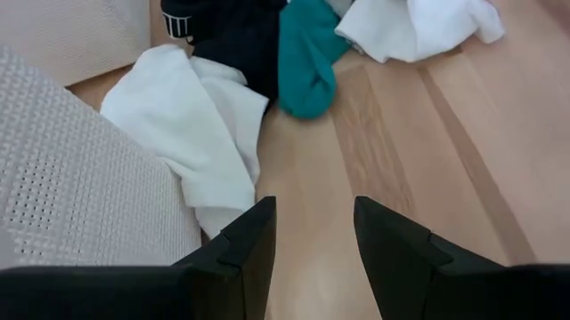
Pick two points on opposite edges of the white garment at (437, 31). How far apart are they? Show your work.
True size ~ 14.6 cm
Edge pixels: (336, 31), (503, 31)
Size in the image = 503 - 336 = 167 px
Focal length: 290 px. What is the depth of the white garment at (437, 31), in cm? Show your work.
Distance from the camera = focal length * true size / size in the image = 290 * 14.6 / 167 = 25.4 cm
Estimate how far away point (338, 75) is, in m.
0.300
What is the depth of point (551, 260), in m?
0.186
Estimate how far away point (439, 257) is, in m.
0.063
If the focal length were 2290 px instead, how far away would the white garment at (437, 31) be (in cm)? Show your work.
Distance from the camera = focal length * true size / size in the image = 2290 * 14.6 / 167 = 200.2 cm
